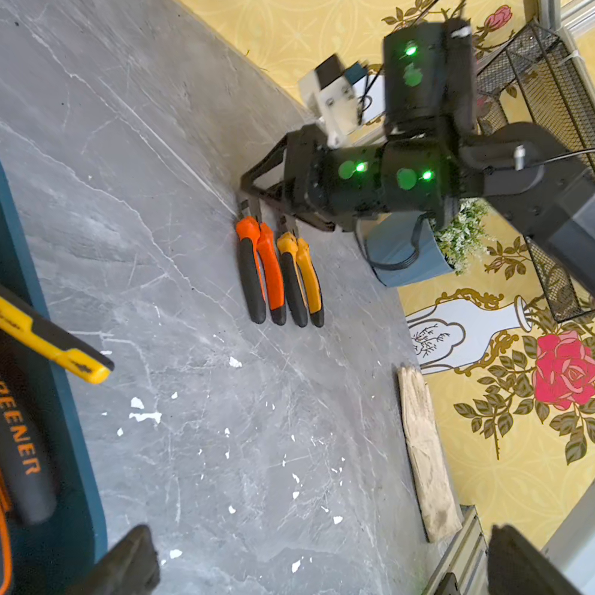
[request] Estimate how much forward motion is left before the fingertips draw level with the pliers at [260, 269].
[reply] Approximately 34 centimeters.
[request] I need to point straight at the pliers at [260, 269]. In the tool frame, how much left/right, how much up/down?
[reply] Go 6 centimeters left and 6 centimeters down.
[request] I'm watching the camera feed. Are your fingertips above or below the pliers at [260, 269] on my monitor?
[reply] The fingertips appear below the pliers at [260, 269] in the photo.
